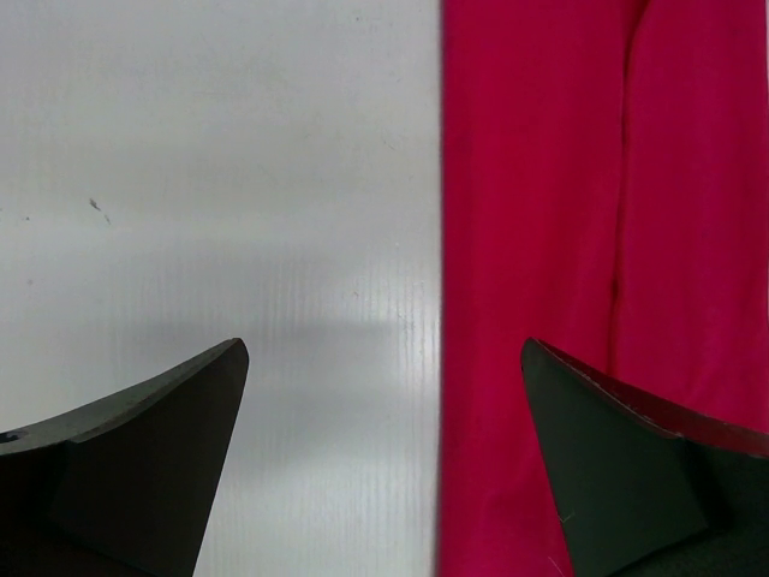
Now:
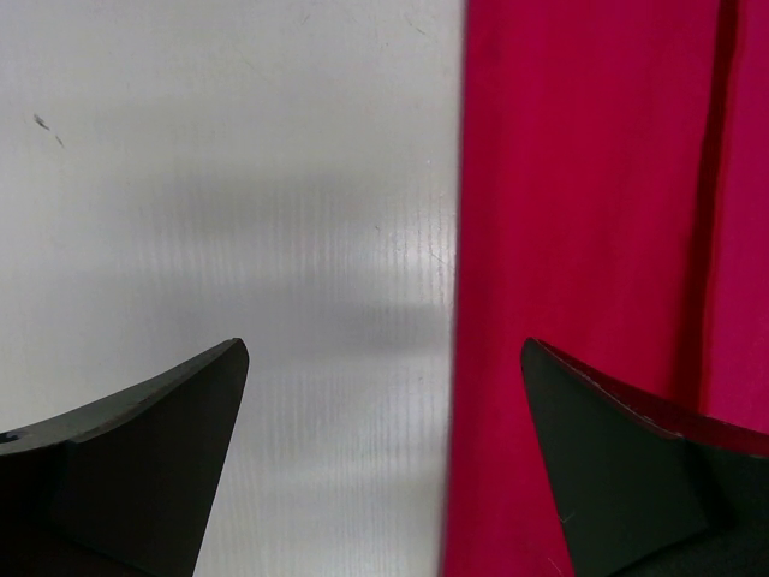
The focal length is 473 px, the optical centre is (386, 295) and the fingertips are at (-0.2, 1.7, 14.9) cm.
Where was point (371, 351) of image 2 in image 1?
[350, 393]
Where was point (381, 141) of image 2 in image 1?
[361, 227]
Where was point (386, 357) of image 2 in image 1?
[362, 398]
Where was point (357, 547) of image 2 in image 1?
[348, 566]
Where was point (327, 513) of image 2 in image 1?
[314, 536]
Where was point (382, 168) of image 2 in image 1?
[361, 248]
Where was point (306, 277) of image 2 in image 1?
[298, 331]
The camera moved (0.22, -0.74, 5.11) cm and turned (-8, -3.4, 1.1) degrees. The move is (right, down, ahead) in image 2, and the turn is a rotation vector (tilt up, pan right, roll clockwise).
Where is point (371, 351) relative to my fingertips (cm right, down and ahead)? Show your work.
Same point in image 1: (350, 393)
Lens distortion: small
With the camera's turn undone = (350, 393) rotated by (8, 3.4, -1.1) degrees = (380, 326)
Parallax in y = 326 - 351 = -25 px
Pixels from centre = 326 - 295 = 31 px
Depth = (focal length * move down - pixels from centre * move ahead) / parallax = (473 * (-0.74) - 31 * 5.11) / (-25) = (-350.02 - 158.41) / (-25) = -508.43 / (-25) = 20.3 cm
Right of the camera = (x - centre x) * depth / focal length = (371 - 386) * 20.3 / 473 = -0.6 cm
Down from the camera = (y - centre y) * depth / focal length = (351 - 295) * 20.3 / 473 = 2.4 cm
Offset = (right, down, depth) - fingertips = (-0.6, 2.4, 20.3) - (-0.2, 1.7, 14.9) = (-0.4, 0.7, 5.4) cm
Would closing now pinch that exact spot? no
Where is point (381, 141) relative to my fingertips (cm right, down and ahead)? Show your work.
Same point in image 1: (361, 227)
Lens distortion: small
With the camera's turn undone = (361, 227) rotated by (8, 3.4, -1.1) degrees = (387, 158)
Parallax in y = 158 - 141 = 17 px
Pixels from centre = 158 - 295 = -137 px
Depth = (focal length * move down - pixels from centre * move ahead) / parallax = (473 * (-0.74) - (-137) * 5.11) / 17 = (-350.02 - (-700.07)) / 17 = 350.05 / 17 = 20.6 cm
Right of the camera = (x - centre x) * depth / focal length = (381 - 386) * 20.6 / 473 = -0.2 cm
Down from the camera = (y - centre y) * depth / focal length = (141 - 295) * 20.6 / 473 = -6.7 cm
Offset = (right, down, depth) - fingertips = (-0.2, -6.7, 20.6) - (-0.2, 1.7, 14.9) = (0.0, -8.4, 5.7) cm
Would closing now pinch that exact spot? no
